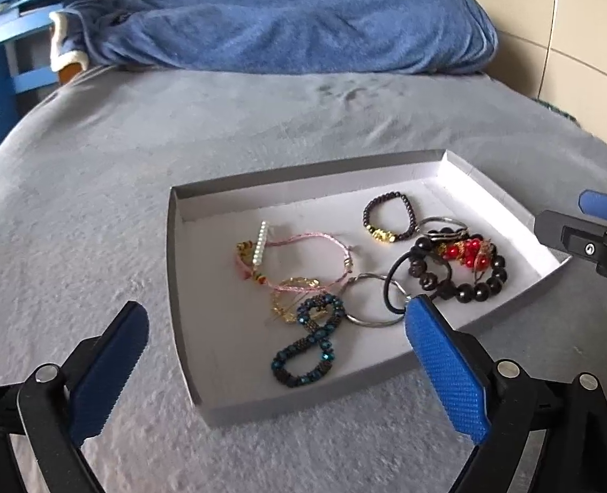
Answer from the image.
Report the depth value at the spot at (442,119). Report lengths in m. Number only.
0.525
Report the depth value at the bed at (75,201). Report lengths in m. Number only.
0.287
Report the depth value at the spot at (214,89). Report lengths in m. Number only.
0.587
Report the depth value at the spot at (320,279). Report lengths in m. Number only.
0.236
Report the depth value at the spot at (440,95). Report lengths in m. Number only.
0.657
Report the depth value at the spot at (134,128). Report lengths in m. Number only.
0.433
